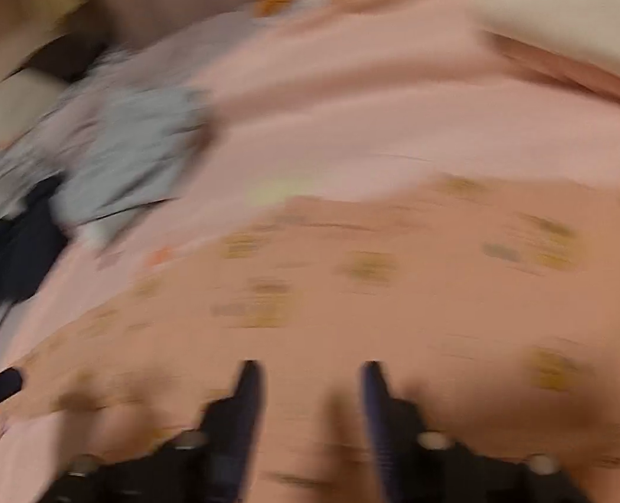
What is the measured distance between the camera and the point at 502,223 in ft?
0.604

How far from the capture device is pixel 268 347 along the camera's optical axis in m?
0.206

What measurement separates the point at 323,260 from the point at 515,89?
0.748 feet

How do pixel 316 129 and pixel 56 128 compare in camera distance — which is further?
pixel 56 128

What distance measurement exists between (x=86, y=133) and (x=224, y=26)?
54.4 cm

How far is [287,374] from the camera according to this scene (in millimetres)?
188

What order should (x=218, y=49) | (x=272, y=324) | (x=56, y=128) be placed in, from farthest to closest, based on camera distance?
(x=218, y=49)
(x=56, y=128)
(x=272, y=324)

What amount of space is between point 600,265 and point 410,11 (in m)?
0.310

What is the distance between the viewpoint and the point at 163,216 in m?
0.411

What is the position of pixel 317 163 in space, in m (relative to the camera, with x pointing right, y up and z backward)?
(0.006, 0.079, -0.317)

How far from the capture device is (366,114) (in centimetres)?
33.5

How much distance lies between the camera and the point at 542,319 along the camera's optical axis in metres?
0.140

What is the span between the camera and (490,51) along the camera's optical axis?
0.834 ft

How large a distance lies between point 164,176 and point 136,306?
0.643ft

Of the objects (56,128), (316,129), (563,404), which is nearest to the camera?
(563,404)

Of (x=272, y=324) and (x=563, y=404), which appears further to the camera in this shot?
(x=272, y=324)

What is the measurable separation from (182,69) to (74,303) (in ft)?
2.307

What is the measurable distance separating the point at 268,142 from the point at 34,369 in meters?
0.410

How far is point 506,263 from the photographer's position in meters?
0.168

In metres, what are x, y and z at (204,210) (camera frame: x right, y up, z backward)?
(-0.109, 0.044, -0.362)

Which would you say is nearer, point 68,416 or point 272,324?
point 272,324

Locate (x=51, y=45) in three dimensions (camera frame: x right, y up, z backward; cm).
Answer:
(-100.1, 83.3, -97.1)

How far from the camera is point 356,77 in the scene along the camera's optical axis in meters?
0.333
